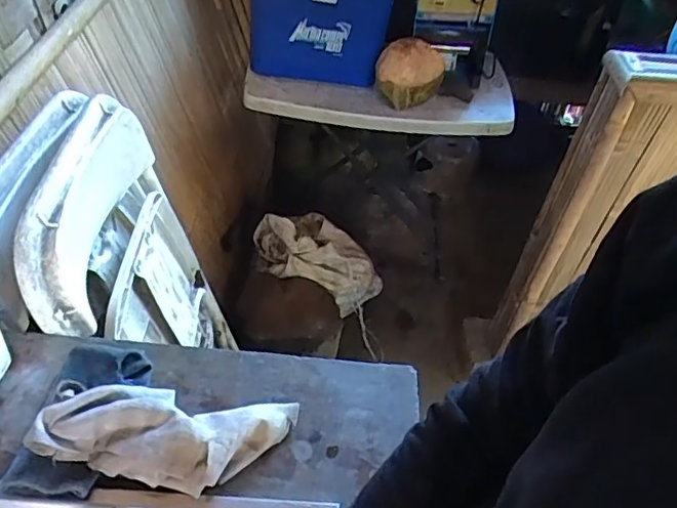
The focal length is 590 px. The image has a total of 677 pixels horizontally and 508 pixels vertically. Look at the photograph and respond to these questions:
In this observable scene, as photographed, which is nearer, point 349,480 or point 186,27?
point 349,480

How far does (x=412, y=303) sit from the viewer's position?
6.319 ft

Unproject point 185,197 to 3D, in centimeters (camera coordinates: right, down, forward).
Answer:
(-37.6, -13.9, 143.8)

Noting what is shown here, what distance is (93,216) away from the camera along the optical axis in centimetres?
89.0

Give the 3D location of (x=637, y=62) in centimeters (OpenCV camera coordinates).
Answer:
(54.4, -34.8, 106.8)

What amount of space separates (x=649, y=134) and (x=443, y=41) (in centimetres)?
65.6

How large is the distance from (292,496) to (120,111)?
2.108 ft

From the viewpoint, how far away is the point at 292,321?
5.009 ft

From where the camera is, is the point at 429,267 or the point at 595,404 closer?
the point at 595,404

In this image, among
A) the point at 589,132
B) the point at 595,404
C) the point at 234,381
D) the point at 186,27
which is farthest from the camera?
the point at 186,27

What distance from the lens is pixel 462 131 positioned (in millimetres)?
1605

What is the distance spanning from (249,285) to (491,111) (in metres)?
0.795

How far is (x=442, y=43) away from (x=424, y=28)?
0.066m

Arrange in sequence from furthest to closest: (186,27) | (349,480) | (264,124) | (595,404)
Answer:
(264,124) → (186,27) → (349,480) → (595,404)

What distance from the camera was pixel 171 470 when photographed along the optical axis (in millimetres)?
535

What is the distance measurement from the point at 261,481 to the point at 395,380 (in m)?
0.182

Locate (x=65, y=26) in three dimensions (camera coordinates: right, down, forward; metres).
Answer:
(-0.469, -0.391, 1.007)

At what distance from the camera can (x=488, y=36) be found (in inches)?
63.63

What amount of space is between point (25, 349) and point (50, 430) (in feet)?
0.488

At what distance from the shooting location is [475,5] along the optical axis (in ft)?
4.944

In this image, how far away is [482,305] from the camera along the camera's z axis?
1790 mm

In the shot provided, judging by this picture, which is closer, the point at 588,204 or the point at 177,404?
the point at 177,404

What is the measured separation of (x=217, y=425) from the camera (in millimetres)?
567
